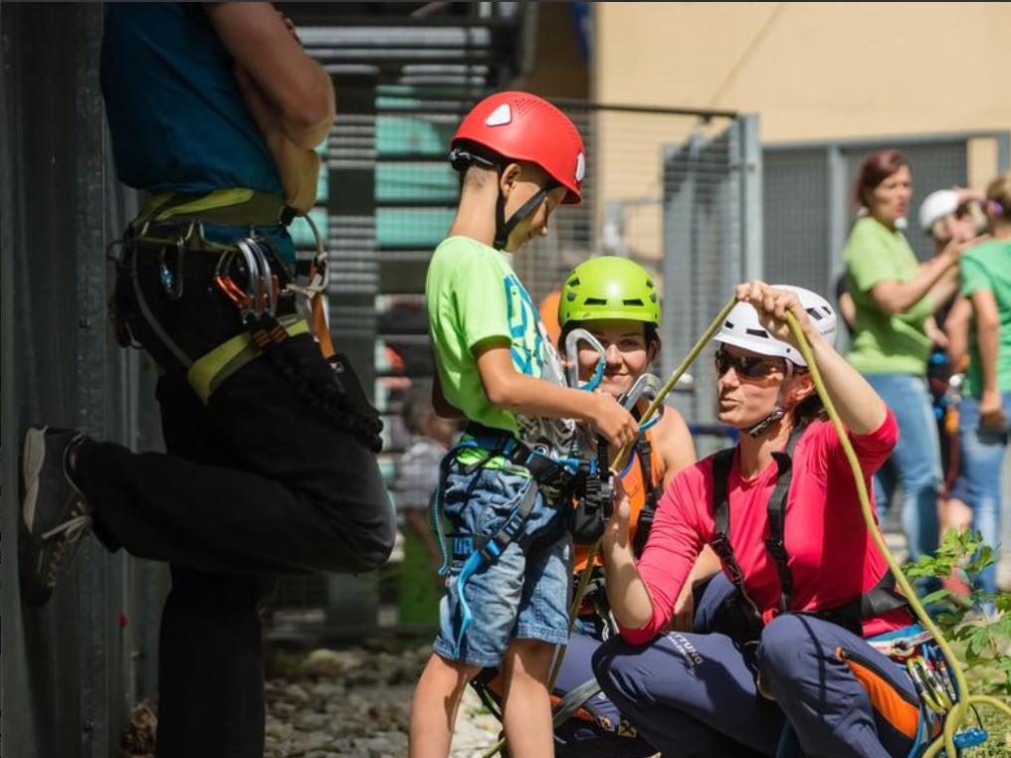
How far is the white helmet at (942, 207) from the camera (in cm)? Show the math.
Edge pixels: (919, 222), (960, 193)
Real span ≈ 26.7 cm
Span in pixels = √((960 - 919)² + (222 - 193)²) = 50 px
Focal length ≈ 3640 px
Distance from the camera = focal length · real span / span in pixels = 3640 · 26.7 / 50 = 1943.8 cm
